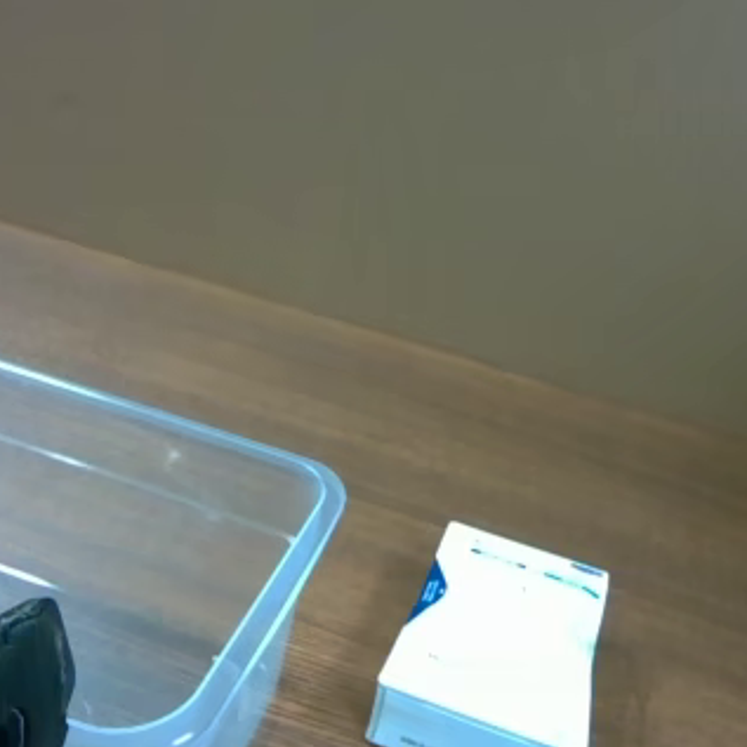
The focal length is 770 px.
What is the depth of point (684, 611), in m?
0.408
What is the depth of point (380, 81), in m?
0.565
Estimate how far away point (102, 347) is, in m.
0.518
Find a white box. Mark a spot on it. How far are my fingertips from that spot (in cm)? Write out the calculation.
Where the fingertips would meet: at (455, 640), depth ≈ 9.5 cm
White box: at (496, 660), depth ≈ 29.6 cm
Ahead = object depth - fingertip depth = 29.6 - 9.5 = 20.1 cm
Right of the fingertips ≈ 1.5 cm
Down from the fingertips ≈ 8.2 cm
Straight-line distance = √(ahead² + right² + down²) = √(20.1² + 1.5² + 8.2²) = 21.8 cm
